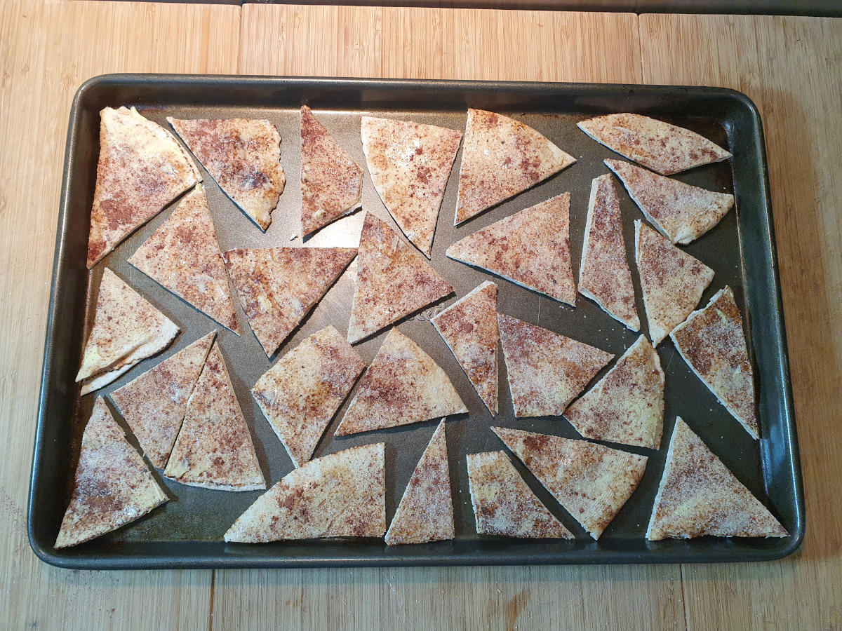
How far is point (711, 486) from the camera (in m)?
0.398
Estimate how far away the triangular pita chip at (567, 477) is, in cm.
40.1
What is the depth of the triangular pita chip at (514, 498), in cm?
39.4
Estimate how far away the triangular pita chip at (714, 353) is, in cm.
41.3
